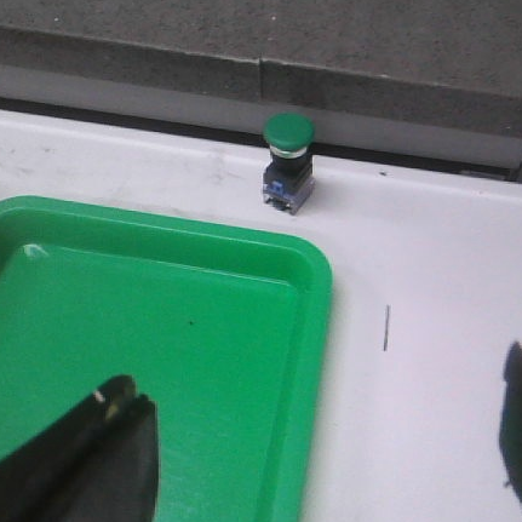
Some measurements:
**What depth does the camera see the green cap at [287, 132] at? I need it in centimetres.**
44.1

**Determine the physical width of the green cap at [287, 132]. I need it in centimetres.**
3.8

